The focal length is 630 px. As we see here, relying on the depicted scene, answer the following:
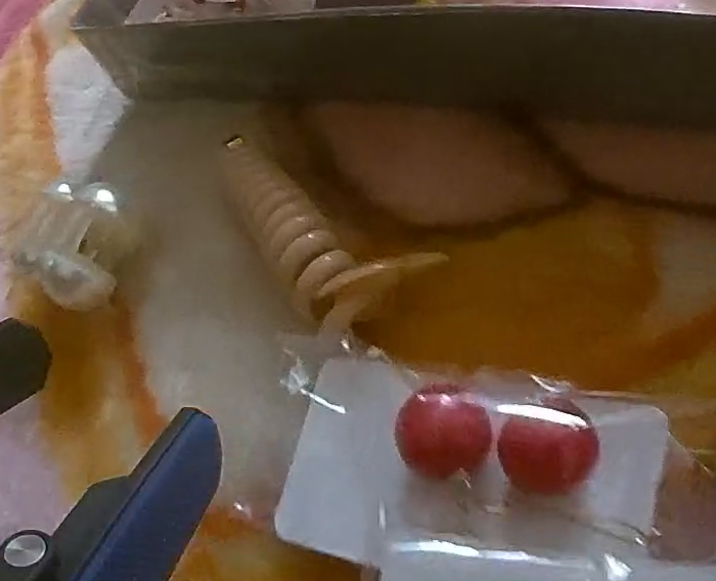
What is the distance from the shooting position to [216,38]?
0.540 feet

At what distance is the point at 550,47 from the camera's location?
0.124 meters

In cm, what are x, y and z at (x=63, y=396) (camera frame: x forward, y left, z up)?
(17.0, 8.8, -3.2)

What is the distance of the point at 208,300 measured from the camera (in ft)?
0.542

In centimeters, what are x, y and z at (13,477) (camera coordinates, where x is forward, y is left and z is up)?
(16.3, 10.6, -5.6)

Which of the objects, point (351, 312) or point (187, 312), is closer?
point (351, 312)

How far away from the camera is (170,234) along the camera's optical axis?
183mm

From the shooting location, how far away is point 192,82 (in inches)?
7.77

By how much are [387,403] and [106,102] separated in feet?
0.624

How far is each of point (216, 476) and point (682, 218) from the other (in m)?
0.113

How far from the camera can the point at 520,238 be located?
0.140 m

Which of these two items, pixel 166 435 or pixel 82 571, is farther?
pixel 166 435

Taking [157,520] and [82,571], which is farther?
[157,520]

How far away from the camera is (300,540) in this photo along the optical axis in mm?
116

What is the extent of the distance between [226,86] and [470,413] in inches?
5.41

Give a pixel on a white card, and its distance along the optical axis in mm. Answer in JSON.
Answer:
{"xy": [442, 514], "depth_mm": 104}

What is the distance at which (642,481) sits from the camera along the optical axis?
9.7cm

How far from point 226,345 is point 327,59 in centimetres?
7.8
